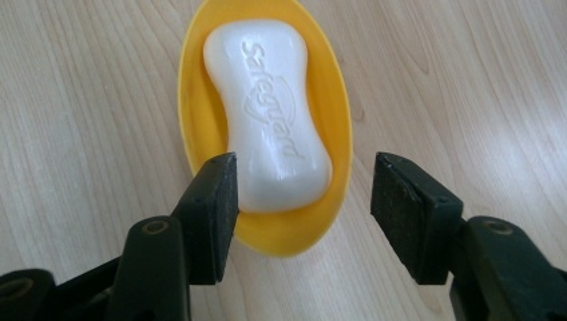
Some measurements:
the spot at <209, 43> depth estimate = 145 mm
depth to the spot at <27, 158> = 159 mm
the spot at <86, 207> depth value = 160 mm
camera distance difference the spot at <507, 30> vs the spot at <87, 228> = 67 mm
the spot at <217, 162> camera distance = 91 mm
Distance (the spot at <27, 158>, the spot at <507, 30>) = 338 mm
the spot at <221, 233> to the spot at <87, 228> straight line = 124 mm
